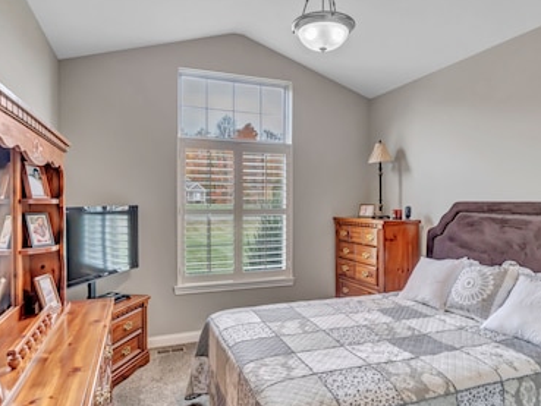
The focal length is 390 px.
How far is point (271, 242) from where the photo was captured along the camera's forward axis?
14.0 ft

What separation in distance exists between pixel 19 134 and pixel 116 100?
7.79 ft

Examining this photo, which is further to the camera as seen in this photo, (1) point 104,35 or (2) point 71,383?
(1) point 104,35

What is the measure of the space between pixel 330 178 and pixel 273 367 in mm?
2900

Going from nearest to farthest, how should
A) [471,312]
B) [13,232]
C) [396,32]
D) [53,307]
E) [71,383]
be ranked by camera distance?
[71,383]
[13,232]
[53,307]
[471,312]
[396,32]

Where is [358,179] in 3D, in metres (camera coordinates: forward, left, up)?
(4.57, -1.05, 0.27)

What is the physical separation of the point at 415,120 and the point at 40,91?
324 centimetres

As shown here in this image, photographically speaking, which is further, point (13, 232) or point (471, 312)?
point (471, 312)

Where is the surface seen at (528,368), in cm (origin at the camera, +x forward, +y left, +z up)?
(182, -125, -80)

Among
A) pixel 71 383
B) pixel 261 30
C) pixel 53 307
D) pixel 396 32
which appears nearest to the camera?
pixel 71 383

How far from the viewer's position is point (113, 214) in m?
3.35

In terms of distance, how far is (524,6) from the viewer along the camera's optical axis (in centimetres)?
254

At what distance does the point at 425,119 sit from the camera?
3.76 metres

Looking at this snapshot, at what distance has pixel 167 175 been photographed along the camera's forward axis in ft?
12.6

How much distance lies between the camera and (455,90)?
3.43 m

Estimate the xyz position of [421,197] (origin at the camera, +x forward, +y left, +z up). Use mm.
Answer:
(3804, -1502, 55)

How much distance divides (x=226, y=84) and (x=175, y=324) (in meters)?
2.48

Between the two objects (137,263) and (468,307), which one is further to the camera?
(137,263)

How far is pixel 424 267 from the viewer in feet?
9.95

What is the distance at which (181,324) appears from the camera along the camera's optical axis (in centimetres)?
387

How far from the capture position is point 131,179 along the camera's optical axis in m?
3.72

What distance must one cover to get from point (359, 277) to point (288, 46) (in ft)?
8.08

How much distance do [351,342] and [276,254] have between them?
2180mm
